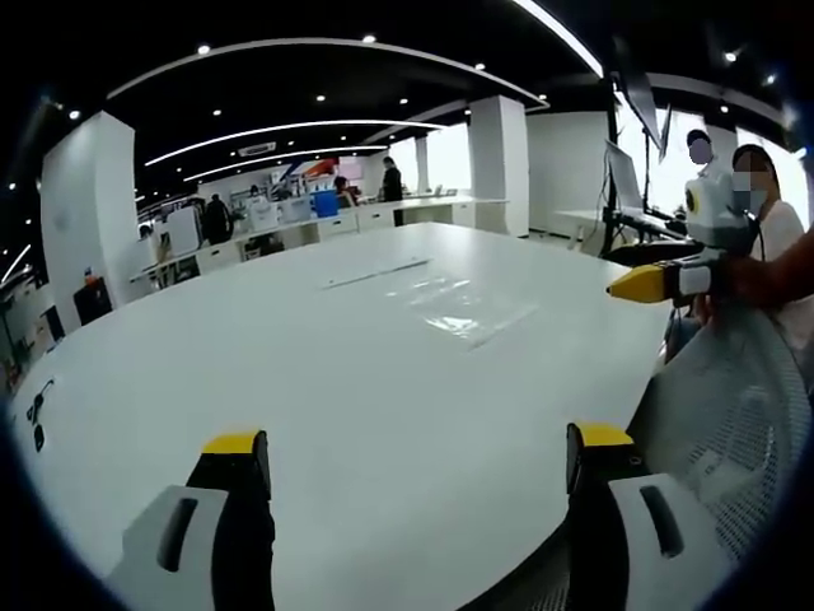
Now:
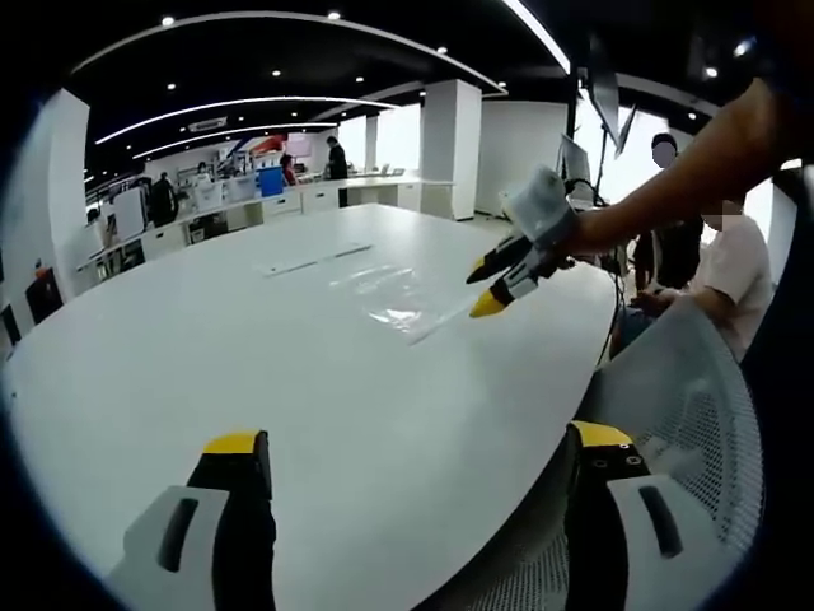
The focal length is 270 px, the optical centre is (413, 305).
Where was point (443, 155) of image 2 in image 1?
[494, 173]
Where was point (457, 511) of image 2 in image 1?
[504, 518]
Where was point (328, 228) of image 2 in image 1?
[385, 244]
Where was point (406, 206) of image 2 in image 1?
[462, 224]
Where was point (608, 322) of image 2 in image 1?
[664, 327]
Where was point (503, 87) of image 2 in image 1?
[544, 99]
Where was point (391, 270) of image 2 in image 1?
[449, 282]
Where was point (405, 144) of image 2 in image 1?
[455, 164]
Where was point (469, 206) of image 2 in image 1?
[524, 224]
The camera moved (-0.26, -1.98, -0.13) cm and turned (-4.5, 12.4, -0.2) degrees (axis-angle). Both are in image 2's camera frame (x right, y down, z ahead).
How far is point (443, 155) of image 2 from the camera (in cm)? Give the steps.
In image 1: (494, 173)
Lens distortion: too large to triangulate
Depth ~ 406.0 cm
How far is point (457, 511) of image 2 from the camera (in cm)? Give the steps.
In image 1: (504, 518)
Lens distortion: too large to triangulate
Depth ~ 16.2 cm
